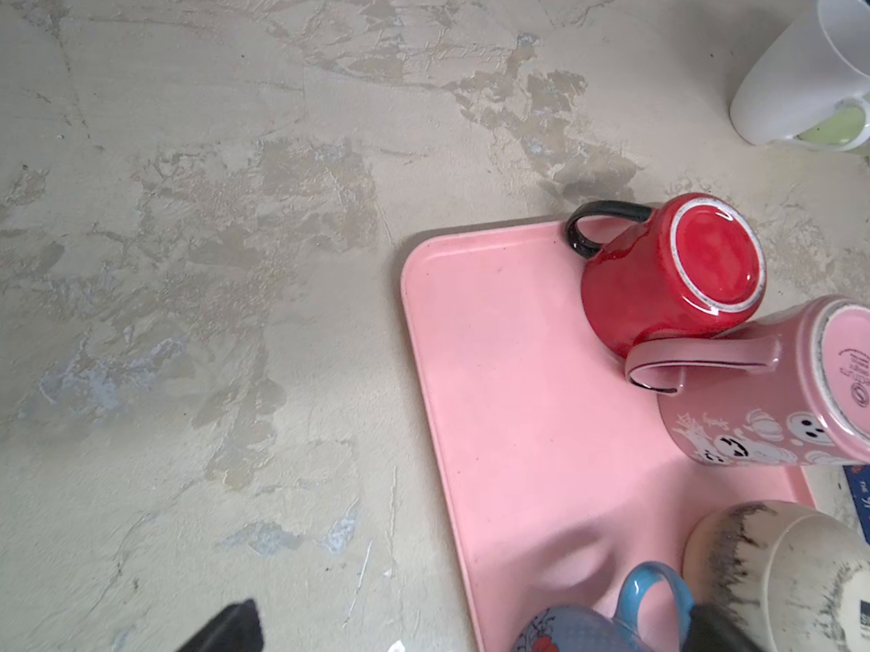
If a scanner read this picture from top to bottom, which of the white mug at (830, 60) or the handle at (751, 355) would get scanned first? Answer in JSON.

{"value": "the white mug"}

In a 1x2 grid whose cells are indexed by decreasing x, which cell contains the handle at (751, 355), column 0 or column 1? Answer in JSON.

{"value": "column 0"}

In a left-right mirrored copy of this photo, which side shows the handle at (751, 355), right or left? Answer in JSON.

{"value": "left"}

